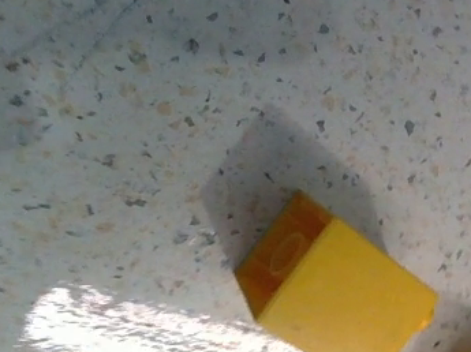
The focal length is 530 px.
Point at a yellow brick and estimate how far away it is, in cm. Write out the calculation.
Pixel: (337, 299)
Edges: (260, 242), (402, 348)
Size in pixels = √((402 - 260)² + (348 - 242)²) = 177 px
True size ≈ 4.7 cm
Depth = focal length · true size / size in pixels = 530 · 4.7 / 177 = 14.1 cm
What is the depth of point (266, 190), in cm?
15.1
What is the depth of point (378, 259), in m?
0.129
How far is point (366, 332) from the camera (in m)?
0.133
